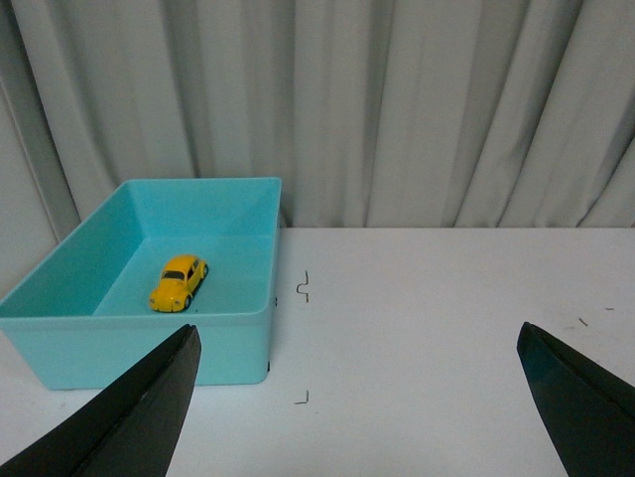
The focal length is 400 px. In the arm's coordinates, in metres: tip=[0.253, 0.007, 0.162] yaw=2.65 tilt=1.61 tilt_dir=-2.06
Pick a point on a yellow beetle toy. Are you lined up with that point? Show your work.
Yellow beetle toy: at (179, 281)
Where the gripper would land if lowered vertically: below the picture
Error right in the picture ≈ -0.170 m
Error up in the picture ≈ 0.318 m
Picture right, in the arm's axes = (cos(yaw), sin(yaw)) = (cos(2.65), sin(2.65)) = (-0.882, 0.472)
Picture up, in the arm's axes = (-sin(yaw), cos(yaw)) = (-0.472, -0.882)
Move = error right × picture right + error up × picture up = -0.170 × (-0.882, 0.472) + 0.318 × (-0.472, -0.882) = (0.000, -0.361) m
New position = tip + move = (0.253, 0.007) + (0.000, -0.361) = (0.253, -0.354) m
Distance to move = √(0.000² + (-0.361)²) = 0.361 m
Lined up (within 0.02 m)? 0.361 ≥ 0.02, so no
